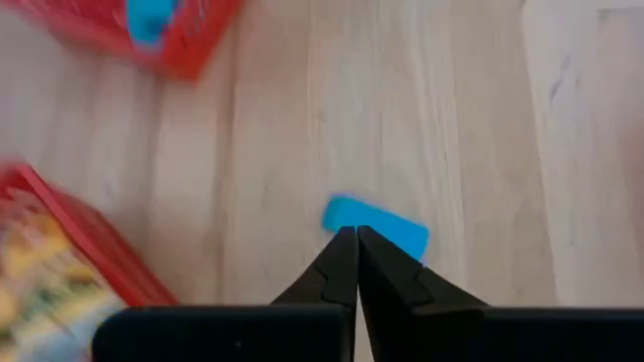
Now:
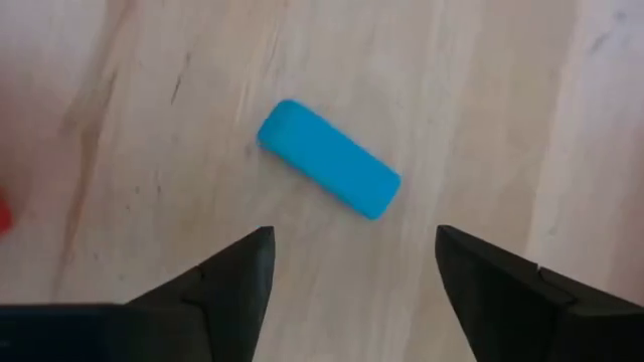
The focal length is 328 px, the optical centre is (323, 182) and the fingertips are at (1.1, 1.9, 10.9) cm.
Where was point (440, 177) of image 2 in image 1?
[461, 222]
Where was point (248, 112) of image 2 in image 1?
[312, 210]
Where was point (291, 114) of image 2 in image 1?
[342, 205]
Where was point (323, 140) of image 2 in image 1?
[367, 217]
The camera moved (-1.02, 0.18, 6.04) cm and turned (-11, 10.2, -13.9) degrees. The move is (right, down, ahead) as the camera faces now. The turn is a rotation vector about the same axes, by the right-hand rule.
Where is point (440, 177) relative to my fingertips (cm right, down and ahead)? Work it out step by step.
Same point in image 1: (461, 222)
Lens distortion: small
Corrected for the turn = (461, 222) rotated by (11, -10.2, 13.9) degrees = (390, 182)
Parallax in x = 390 - 440 = -50 px
Pixels from centre = 390 - 323 = 67 px
Depth = (focal length * move right - pixels from centre * move ahead) / parallax = (328 * (-1.02) - 67 * 6.04) / (-50) = (-334.56 - 404.68) / (-50) = -739.24 / (-50) = 14.8 cm
Right of the camera = (x - centre x) * depth / focal length = (440 - 323) * 14.8 / 328 = 5.3 cm
Down from the camera = (y - centre y) * depth / focal length = (177 - 182) * 14.8 / 328 = -0.2 cm
Offset = (right, down, depth) - fingertips = (5.3, -0.2, 14.8) - (1.1, 1.9, 10.9) = (4.2, -2.1, 3.9) cm
Is that point where the fingertips would close? no
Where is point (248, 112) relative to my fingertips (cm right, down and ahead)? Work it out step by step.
Same point in image 1: (312, 210)
Lens distortion: small
Corrected for the turn = (312, 210) rotated by (11, -10.2, 13.9) degrees = (254, 136)
Parallax in y = 136 - 112 = 24 px
Pixels from centre = 136 - 182 = -46 px
Depth = (focal length * move down - pixels from centre * move ahead) / parallax = (328 * 0.18 - (-46) * 6.04) / 24 = (59.04 - (-277.84)) / 24 = 336.88 / 24 = 14.0 cm
Right of the camera = (x - centre x) * depth / focal length = (248 - 323) * 14.0 / 328 = -3.2 cm
Down from the camera = (y - centre y) * depth / focal length = (112 - 182) * 14.0 / 328 = -3.0 cm
Offset = (right, down, depth) - fingertips = (-3.2, -3.0, 14.0) - (1.1, 1.9, 10.9) = (-4.3, -4.9, 3.1) cm
Is that point where the fingertips would close? no
